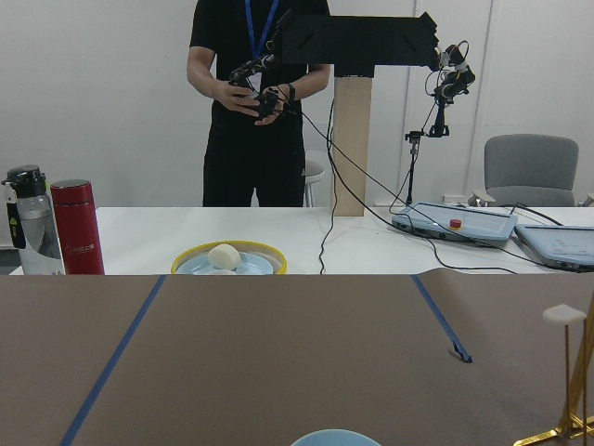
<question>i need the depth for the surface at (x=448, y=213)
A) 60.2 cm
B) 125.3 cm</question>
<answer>B</answer>
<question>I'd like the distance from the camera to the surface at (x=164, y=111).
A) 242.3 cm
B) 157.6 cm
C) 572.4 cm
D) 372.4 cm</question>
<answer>A</answer>
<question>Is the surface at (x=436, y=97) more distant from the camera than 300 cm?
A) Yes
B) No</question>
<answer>B</answer>
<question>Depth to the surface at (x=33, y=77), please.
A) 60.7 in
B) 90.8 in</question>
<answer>B</answer>
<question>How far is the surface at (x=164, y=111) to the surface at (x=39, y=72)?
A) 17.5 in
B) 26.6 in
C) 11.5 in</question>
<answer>B</answer>
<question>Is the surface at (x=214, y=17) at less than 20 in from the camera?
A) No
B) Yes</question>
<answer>A</answer>
